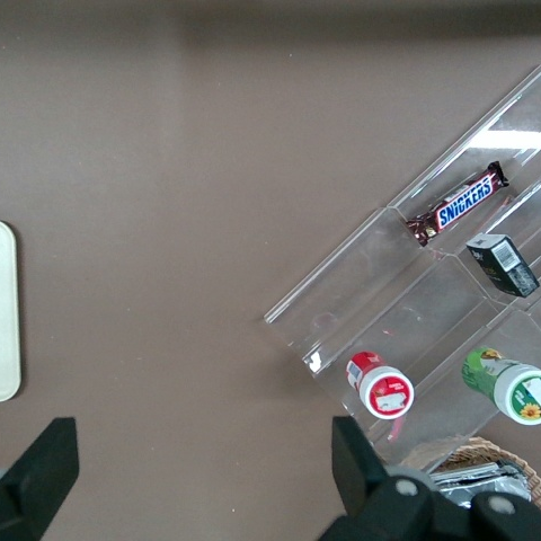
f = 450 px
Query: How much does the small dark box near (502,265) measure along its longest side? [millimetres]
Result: roughly 79 mm
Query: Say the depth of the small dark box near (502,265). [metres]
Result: roughly 0.475 m
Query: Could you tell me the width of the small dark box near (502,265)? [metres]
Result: roughly 0.040 m
